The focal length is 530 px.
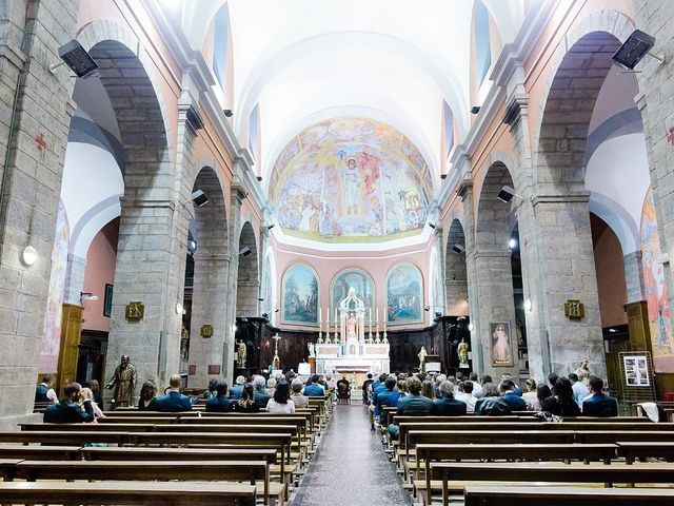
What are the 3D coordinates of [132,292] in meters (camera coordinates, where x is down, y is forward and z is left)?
(0.73, 9.80, 3.78)

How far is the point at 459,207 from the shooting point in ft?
56.1

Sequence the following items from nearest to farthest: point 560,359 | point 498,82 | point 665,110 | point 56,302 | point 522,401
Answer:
1. point 665,110
2. point 522,401
3. point 560,359
4. point 498,82
5. point 56,302

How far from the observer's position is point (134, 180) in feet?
33.7

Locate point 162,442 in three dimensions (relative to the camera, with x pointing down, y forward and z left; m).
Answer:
(1.54, 4.32, 1.42)

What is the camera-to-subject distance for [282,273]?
26469 mm

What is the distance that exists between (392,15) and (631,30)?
1078 cm

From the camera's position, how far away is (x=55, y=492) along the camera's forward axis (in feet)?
7.86

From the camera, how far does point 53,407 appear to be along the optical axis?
529 centimetres

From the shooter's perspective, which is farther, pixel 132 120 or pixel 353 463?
pixel 132 120

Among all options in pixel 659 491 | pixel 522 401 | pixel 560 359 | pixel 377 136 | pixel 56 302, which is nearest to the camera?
pixel 659 491

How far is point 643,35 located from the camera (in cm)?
584

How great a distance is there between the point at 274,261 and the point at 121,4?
1745cm

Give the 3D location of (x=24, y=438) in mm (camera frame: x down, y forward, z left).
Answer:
(1493, 4297, 2522)

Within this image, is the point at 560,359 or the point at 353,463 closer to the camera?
the point at 353,463

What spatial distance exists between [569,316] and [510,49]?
5509mm

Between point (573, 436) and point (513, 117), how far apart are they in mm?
8028

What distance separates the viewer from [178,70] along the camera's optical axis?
10961 millimetres

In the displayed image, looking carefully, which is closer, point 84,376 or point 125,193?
point 125,193

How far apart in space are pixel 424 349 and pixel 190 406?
686 inches

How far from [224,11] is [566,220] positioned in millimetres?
10152

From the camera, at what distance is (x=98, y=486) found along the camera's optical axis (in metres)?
2.57

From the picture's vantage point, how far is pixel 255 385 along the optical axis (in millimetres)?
8680
